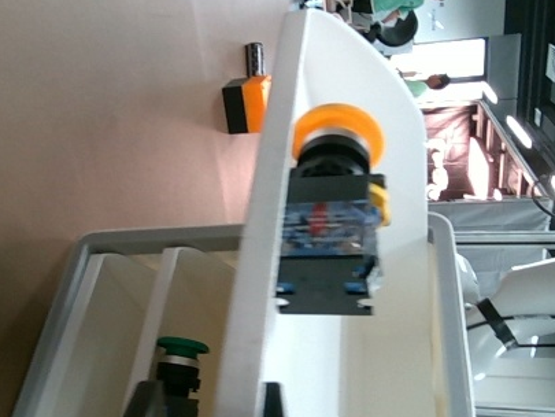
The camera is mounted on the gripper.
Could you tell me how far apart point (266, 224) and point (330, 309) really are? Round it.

4 cm

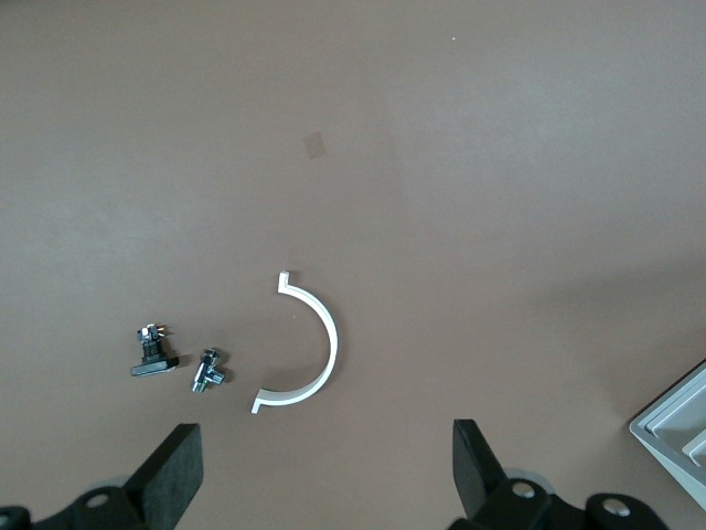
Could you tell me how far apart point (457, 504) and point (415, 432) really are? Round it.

12 cm

